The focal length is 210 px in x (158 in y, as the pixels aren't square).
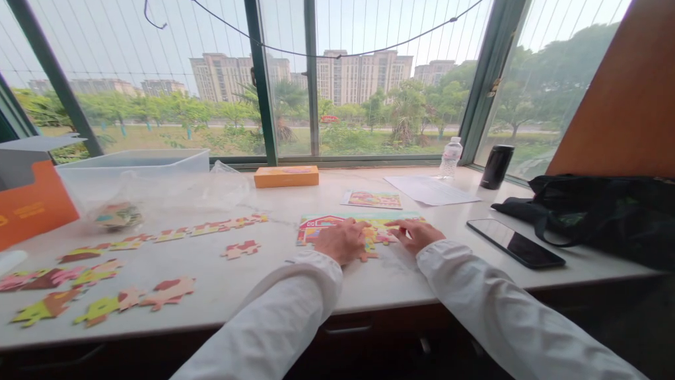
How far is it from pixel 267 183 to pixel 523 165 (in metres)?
1.01

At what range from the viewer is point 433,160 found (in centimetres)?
107.5

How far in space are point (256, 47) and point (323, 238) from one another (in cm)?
84.6

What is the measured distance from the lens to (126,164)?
77.8 cm

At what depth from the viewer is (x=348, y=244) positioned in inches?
15.25

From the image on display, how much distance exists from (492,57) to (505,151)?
56.0 cm

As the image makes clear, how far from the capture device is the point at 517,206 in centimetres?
55.5

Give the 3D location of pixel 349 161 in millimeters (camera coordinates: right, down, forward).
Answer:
(60, -191, 1016)

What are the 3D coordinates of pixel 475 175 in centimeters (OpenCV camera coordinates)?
(75.7, -10.8, 113.0)

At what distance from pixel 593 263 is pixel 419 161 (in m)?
0.75

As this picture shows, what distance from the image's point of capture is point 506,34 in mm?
712

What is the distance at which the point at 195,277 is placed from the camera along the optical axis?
1.223ft

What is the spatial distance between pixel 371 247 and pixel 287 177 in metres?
0.44

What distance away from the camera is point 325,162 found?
3.236 ft

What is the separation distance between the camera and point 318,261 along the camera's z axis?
0.34 m

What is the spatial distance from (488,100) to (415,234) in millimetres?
970

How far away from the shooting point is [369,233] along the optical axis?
19.21 inches

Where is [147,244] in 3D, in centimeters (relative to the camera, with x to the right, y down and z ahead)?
(-39.2, 14.7, 46.1)
